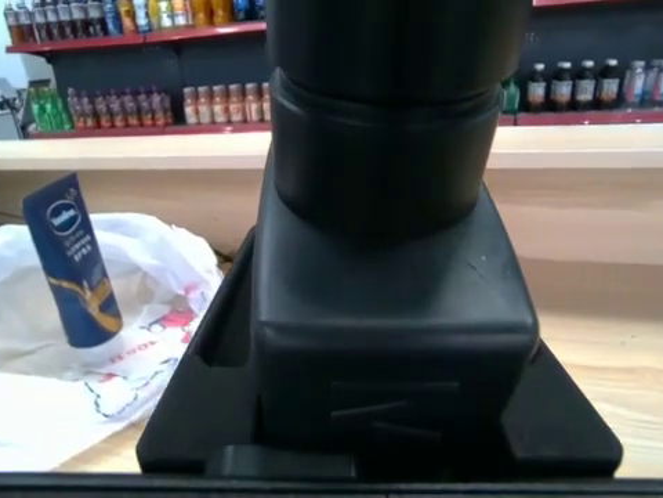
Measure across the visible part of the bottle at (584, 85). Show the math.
True span ≈ 18.1 cm
Endpoints: (584, 60), (584, 109)
Apparent span = 109 - 60 = 49 px
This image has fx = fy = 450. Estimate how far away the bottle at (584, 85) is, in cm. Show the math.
Depth = focal length · true span / apparent span = 450 · 18.1 / 49 = 166.2 cm
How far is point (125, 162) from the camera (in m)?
0.60
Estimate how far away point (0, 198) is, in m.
0.80
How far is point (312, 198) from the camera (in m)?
0.07
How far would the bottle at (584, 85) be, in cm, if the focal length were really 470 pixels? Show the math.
Depth = focal length · true span / apparent span = 470 · 18.1 / 49 = 173.6 cm
